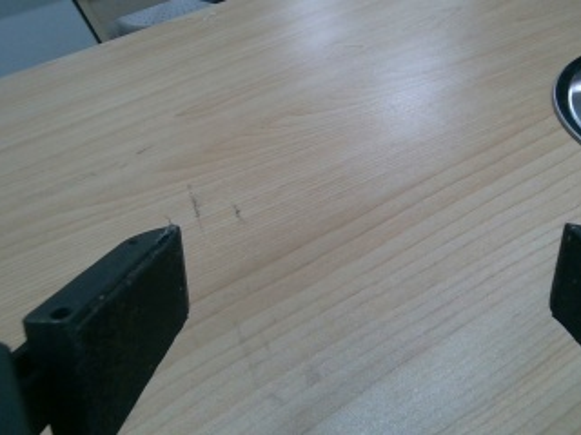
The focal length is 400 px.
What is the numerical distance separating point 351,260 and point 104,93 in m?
0.272

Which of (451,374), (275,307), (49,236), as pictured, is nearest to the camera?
(451,374)

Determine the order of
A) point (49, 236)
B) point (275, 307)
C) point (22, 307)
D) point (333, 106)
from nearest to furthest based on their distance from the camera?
point (275, 307) < point (22, 307) < point (49, 236) < point (333, 106)

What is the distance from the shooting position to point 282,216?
215 mm

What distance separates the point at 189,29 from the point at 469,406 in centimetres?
39.9

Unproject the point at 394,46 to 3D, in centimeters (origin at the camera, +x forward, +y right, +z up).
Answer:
(30.5, 8.3, 13.6)

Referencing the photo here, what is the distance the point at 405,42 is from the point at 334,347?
0.825ft

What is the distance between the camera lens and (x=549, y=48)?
0.265 metres

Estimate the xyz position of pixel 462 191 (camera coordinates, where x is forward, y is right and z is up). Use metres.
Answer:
(0.200, 0.090, 0.014)

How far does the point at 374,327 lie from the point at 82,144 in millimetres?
251

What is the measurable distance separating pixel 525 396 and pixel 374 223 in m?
0.098

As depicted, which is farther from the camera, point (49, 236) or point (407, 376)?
point (49, 236)

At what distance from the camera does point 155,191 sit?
25.0cm

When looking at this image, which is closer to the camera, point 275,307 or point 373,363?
point 373,363

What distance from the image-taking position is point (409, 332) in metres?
0.159

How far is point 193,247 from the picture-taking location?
214 millimetres

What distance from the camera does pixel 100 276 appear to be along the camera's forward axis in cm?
7.6

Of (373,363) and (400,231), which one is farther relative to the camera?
(400,231)

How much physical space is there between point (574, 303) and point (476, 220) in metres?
0.121

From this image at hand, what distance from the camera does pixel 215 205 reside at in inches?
9.08

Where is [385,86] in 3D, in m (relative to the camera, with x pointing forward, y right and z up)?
(0.273, 0.068, 0.093)

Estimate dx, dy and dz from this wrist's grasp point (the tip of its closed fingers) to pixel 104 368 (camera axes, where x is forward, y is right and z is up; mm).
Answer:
(-42, -51, -18)

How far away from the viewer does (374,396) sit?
0.146 metres

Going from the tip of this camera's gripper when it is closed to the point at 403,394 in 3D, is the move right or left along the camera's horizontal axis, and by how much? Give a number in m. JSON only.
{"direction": "right", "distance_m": 0.023}

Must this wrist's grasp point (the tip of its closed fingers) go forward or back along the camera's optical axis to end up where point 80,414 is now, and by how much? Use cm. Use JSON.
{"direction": "back", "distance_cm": 4.6}

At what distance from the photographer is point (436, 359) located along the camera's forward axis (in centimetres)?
14.9

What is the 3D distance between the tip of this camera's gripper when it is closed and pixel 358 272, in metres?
0.074
